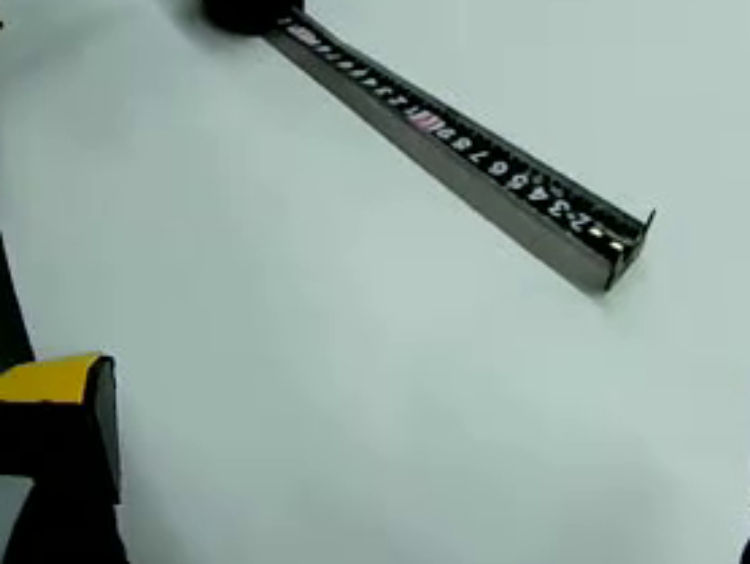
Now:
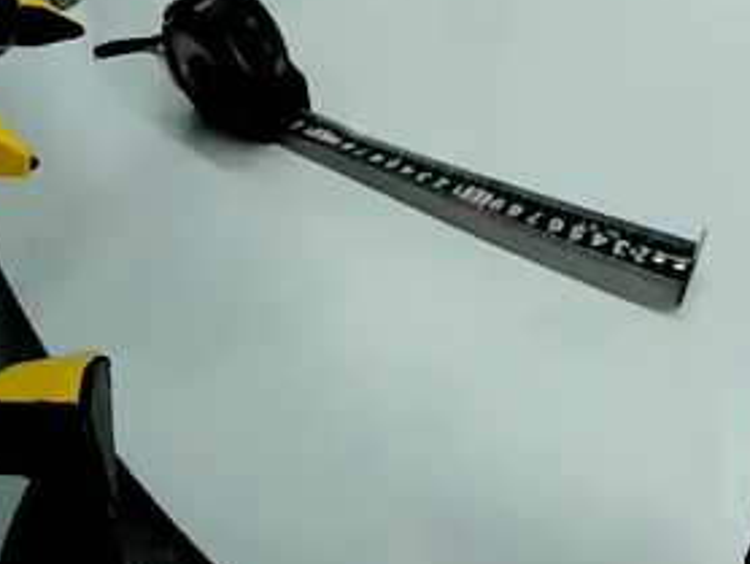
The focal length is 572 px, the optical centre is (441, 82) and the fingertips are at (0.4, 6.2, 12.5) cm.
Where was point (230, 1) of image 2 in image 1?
out of view
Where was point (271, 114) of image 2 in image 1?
[264, 8]
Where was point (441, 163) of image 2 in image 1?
[405, 81]
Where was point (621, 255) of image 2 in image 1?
[557, 217]
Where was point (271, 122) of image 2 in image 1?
[262, 16]
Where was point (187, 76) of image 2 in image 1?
out of view
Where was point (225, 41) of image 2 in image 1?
out of view
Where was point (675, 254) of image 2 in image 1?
[617, 231]
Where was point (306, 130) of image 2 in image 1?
[290, 28]
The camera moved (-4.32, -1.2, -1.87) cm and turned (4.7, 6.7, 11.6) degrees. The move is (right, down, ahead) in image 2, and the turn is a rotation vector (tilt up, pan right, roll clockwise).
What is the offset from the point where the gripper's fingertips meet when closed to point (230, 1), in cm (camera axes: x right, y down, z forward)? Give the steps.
Match in image 1: out of view, so can't triangulate
Estimated depth ≈ 29.5 cm
Right of the camera ≈ -11.5 cm
Down from the camera ≈ -4.4 cm
From the fingertips = (right, down, depth) - fingertips = (-11.5, -4.4, 29.5) - (0.4, 6.2, 12.5) = (-11.9, -10.6, 17.0) cm
Would closing now pinch that exact spot? no
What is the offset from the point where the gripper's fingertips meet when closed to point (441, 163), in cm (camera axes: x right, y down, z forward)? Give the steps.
Match in image 1: (405, 81)
Lens distortion: small
Corrected for the turn = (405, 81) rotated by (-4.7, -6.7, -11.6) degrees = (343, 142)
Shift in x = 343 - 441 = -98 px
Pixels from centre = 343 - 441 = -98 px
Depth = (focal length * move right - pixels from centre * move ahead) / shift = (572 * (-4.32) - (-98) * (-1.87)) / (-98) = (-2471.04 - 183.26) / (-98) = -2654.3 / (-98) = 27.1 cm
Right of the camera = (x - centre x) * depth / focal length = (441 - 441) * 27.1 / 572 = 0.0 cm
Down from the camera = (y - centre y) * depth / focal length = (163 - 82) * 27.1 / 572 = 3.8 cm
From the fingertips = (right, down, depth) - fingertips = (0.0, 3.8, 27.1) - (0.4, 6.2, 12.5) = (-0.4, -2.4, 14.6) cm
Would closing now pinch that exact spot? no
